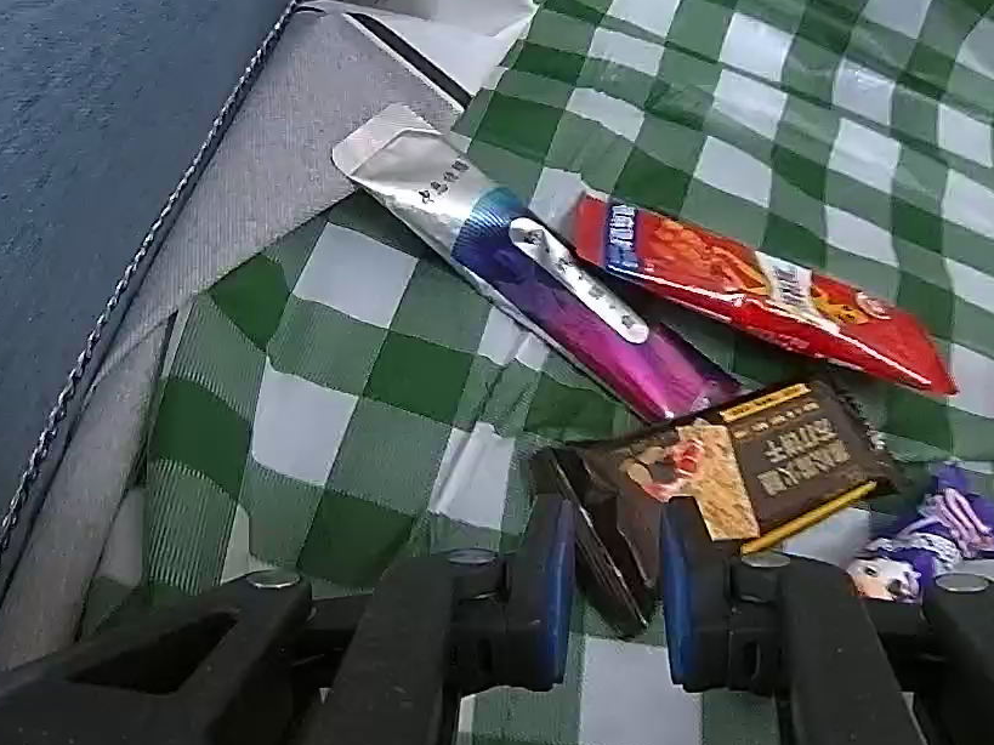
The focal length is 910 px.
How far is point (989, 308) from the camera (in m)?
0.371
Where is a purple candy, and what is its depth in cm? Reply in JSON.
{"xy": [937, 540], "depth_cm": 25.8}
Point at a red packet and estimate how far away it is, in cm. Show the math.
Pixel: (767, 297)
Endpoints: (572, 222), (949, 369)
Size in pixels = √((949 − 572)² + (369 − 222)²) = 405 px
Real size ≈ 14.6 cm
Depth = focal length × real size ÷ size in pixels = 910 × 14.6 ÷ 405 = 32.8 cm
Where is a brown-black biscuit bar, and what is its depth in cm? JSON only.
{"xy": [743, 473], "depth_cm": 25.9}
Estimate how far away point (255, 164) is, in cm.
26.1
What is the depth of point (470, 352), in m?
0.274
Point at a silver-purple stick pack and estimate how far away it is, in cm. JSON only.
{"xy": [549, 279], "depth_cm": 28.5}
